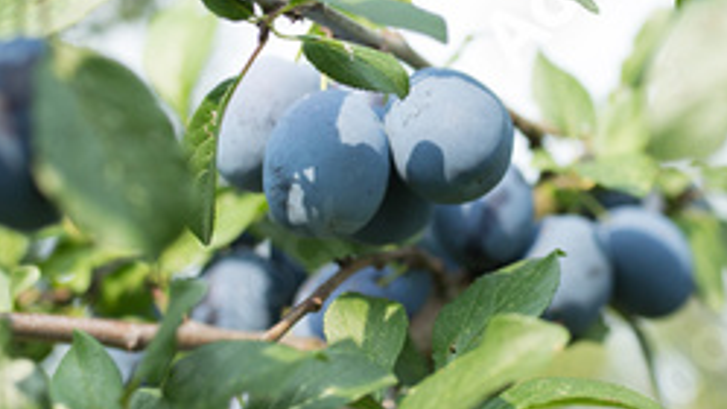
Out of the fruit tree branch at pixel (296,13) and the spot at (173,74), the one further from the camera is the spot at (173,74).
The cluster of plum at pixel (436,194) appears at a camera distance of 49.7 centimetres.
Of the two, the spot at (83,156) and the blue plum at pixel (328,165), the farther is the blue plum at pixel (328,165).
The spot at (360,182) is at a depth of 48.1 centimetres.
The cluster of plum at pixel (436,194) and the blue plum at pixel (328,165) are 3.9 centimetres apart.
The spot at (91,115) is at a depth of 34.2 centimetres.
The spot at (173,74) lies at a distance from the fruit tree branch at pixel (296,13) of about 21.1 centimetres.
